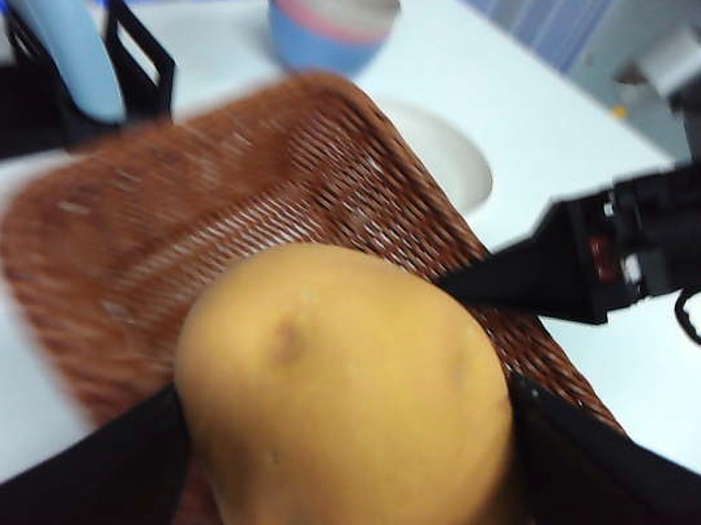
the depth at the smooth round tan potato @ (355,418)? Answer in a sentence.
In camera coordinates, the smooth round tan potato @ (355,418) has a depth of 9.5 centimeters.
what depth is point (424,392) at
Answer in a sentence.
From the lens, point (424,392) is about 9.9 centimeters away.
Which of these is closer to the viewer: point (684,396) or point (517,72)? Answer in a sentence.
Between point (517,72) and point (684,396), the nearer to the camera turns out to be point (684,396).
